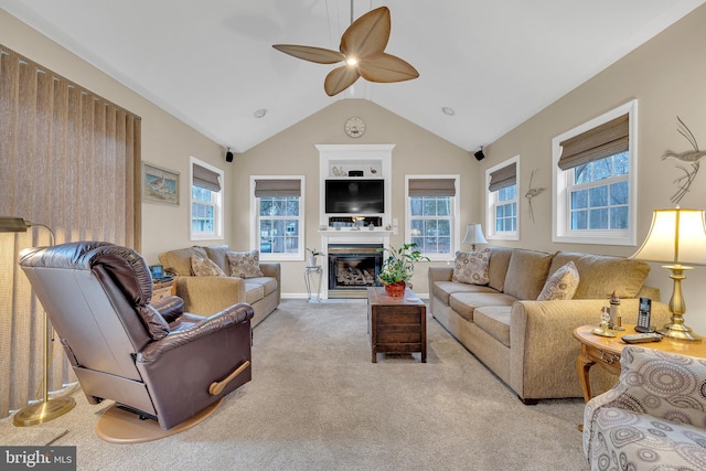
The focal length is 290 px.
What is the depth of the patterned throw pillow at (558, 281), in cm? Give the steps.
Edge pixels: (572, 261), (552, 300)
True size across the view: about 31.6 cm
Size in pixels = sqrt((572 - 552)^2 + (300 - 261)^2) = 44 px
Distance = focal length * true size / size in pixels = 290 * 31.6 / 44 = 208.3 cm
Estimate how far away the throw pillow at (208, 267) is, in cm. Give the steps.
Edge pixels: (192, 272), (225, 273)
True size across the view: about 35.7 cm
Size in pixels = sqrt((225 - 192)^2 + (273 - 272)^2) = 33 px
Distance = focal length * true size / size in pixels = 290 * 35.7 / 33 = 313.7 cm
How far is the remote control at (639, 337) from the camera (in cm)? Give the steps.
Edge pixels: (621, 339), (662, 336)
True size across the view: about 21.3 cm
Size in pixels = sqrt((662 - 621)^2 + (339 - 336)^2) = 41 px
Distance = focal length * true size / size in pixels = 290 * 21.3 / 41 = 150.7 cm
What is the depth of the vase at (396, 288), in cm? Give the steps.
Edge pixels: (384, 287), (406, 287)
True size across the view: about 21.2 cm
Size in pixels = 406 - 384 = 22 px
Distance = focal length * true size / size in pixels = 290 * 21.2 / 22 = 279.5 cm
